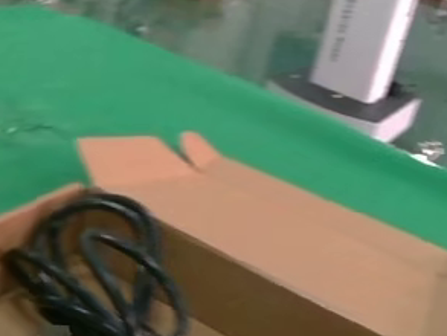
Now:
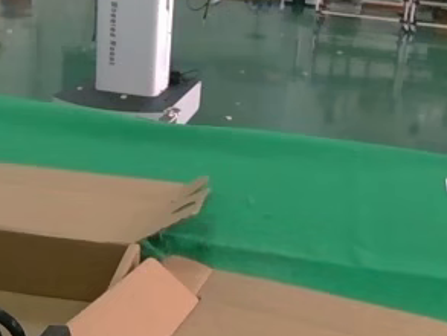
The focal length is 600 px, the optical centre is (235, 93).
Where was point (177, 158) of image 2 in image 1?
[442, 214]
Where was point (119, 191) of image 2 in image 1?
[377, 244]
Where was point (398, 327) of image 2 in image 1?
out of view
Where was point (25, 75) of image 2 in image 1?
[240, 50]
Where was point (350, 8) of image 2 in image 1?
out of view
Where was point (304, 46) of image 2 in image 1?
out of view
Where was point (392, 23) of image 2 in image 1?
out of view
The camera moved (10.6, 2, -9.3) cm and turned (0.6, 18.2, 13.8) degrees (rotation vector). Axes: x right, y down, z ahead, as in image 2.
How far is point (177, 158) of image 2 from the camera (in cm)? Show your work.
Match in image 1: (442, 214)
Lens distortion: small
Corrected for the turn = (442, 214) rotated by (-0.6, -18.2, -13.8) degrees = (267, 185)
Parallax in x = 267 - 177 = 90 px
Pixels from centre = 267 - 235 = 32 px
Depth = (focal length * move right - pixels from centre * move ahead) / parallax = (600 * 10.6 - 32 * (-9.3)) / 90 = (6360 - (-297.6)) / 90 = 6657.6 / 90 = 74.0 cm
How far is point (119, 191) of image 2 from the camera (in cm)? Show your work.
Match in image 1: (377, 244)
Lens distortion: small
Corrected for the turn = (377, 244) rotated by (-0.6, -18.2, -13.8) degrees = (217, 231)
Parallax in x = 217 - 119 = 98 px
Pixels from centre = 217 - 235 = -18 px
Depth = (focal length * move right - pixels from centre * move ahead) / parallax = (600 * 10.6 - (-18) * (-9.3)) / 98 = (6360 - 167.4) / 98 = 6192.6 / 98 = 63.2 cm
